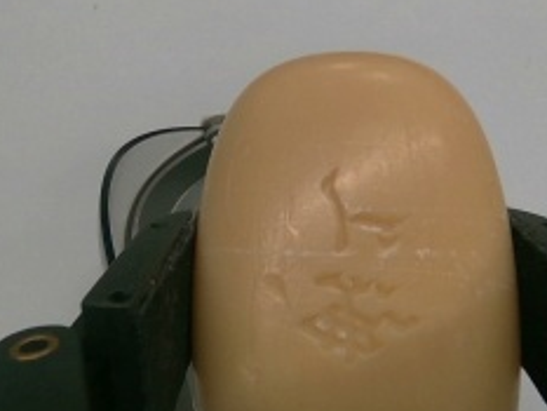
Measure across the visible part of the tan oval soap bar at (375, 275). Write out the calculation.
Physical size ≈ 4.8 cm
Endpoints: (198, 275), (512, 275)
Apparent size = 512 - 198 = 314 px
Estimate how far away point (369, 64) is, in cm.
8.5
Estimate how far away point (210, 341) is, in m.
0.07
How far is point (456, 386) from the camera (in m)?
0.07
